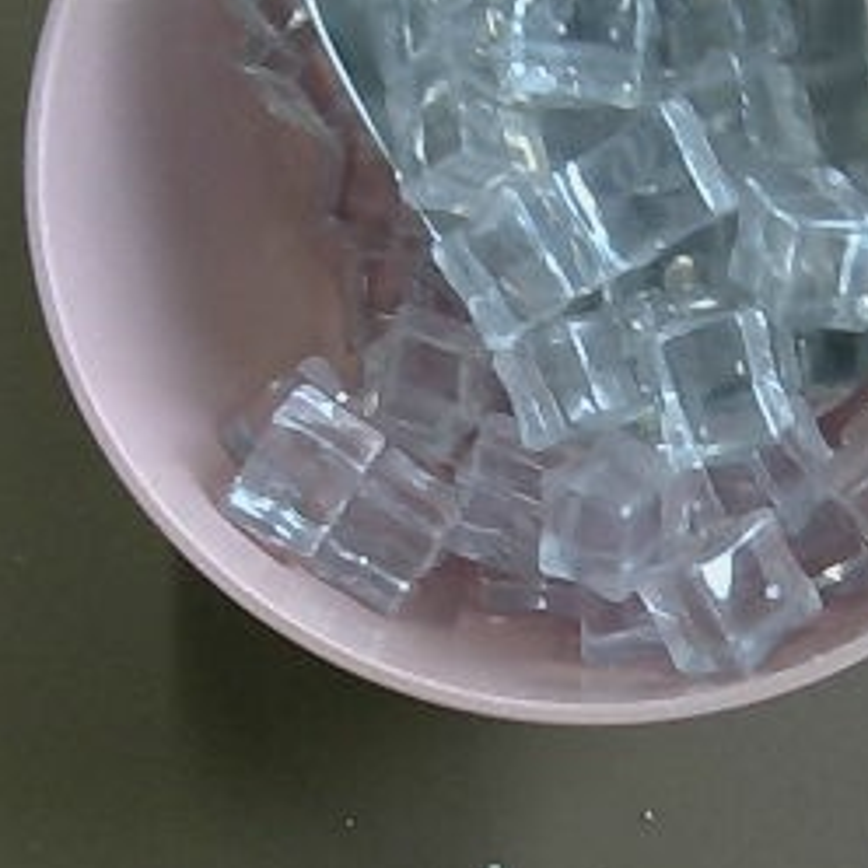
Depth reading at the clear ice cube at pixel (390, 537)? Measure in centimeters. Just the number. 31.6
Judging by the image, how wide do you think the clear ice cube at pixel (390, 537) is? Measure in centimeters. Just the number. 2.0
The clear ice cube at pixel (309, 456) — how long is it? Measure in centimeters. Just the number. 3.0
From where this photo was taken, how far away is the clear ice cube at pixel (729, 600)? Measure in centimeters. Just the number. 29.2
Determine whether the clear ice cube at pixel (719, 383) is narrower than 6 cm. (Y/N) Y.
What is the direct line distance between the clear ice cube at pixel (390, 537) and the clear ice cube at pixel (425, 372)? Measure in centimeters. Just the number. 3.3
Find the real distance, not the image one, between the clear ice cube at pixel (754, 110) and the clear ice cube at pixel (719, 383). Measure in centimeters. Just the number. 4.9
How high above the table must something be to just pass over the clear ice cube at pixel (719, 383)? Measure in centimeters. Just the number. 8.7
